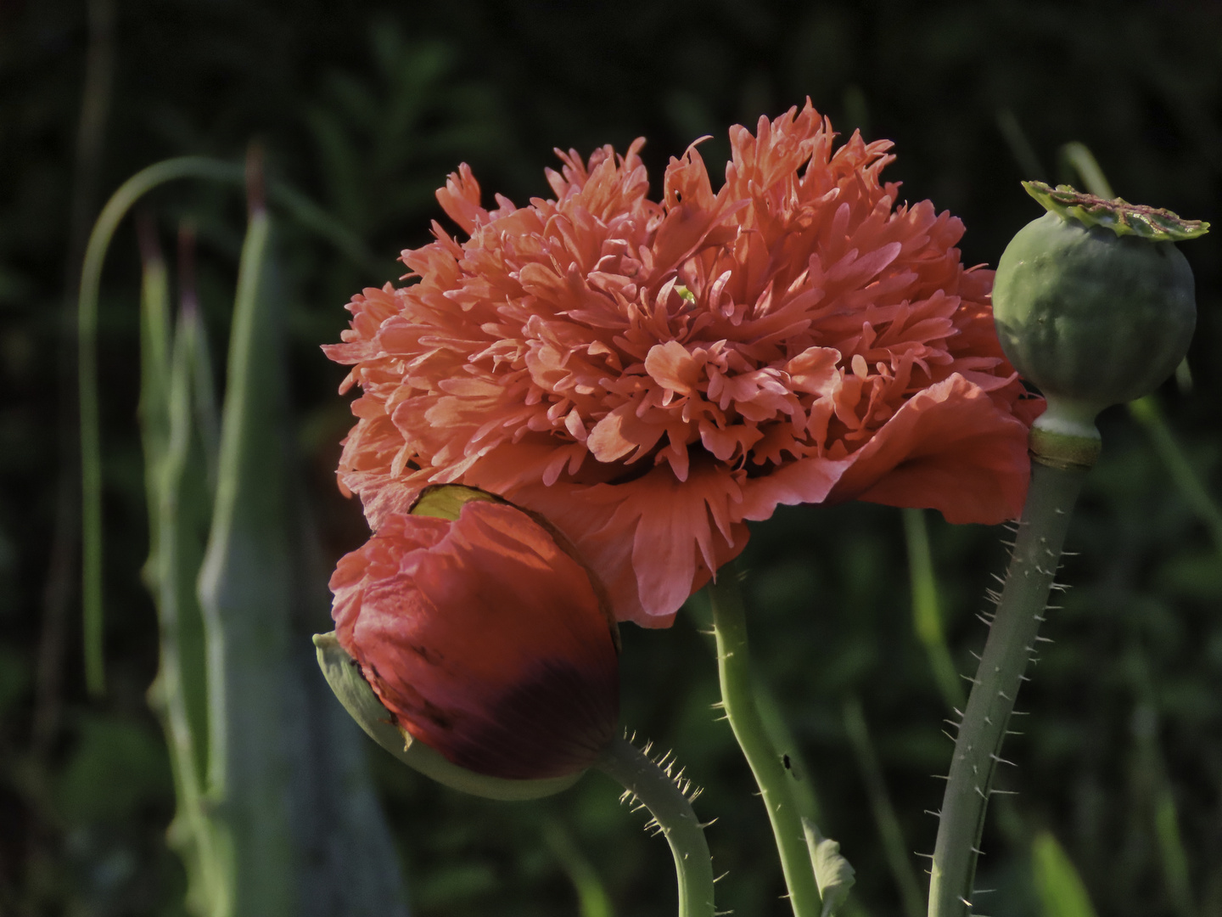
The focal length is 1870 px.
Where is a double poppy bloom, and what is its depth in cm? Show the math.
Location: (661, 389)
Opposite edges: (333, 580), (989, 272)
Size in the image = √((989 − 333)² + (580 − 272)²) = 725 px
Physical size ≈ 9.8 cm
Distance from the camera = focal length × physical size / size in the image = 1870 × 9.8 / 725 = 25.3 cm
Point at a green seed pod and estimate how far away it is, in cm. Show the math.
Location: (1095, 302)
Opposite edges: (1073, 434), (1115, 199)
Size in the image = √((1115 − 1073)² + (434 − 199)²) = 239 px
Physical size ≈ 3.0 cm
Distance from the camera = focal length × physical size / size in the image = 1870 × 3.0 / 239 = 23.5 cm
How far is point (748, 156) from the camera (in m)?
0.27
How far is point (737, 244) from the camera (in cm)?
26.4
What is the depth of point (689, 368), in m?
0.25
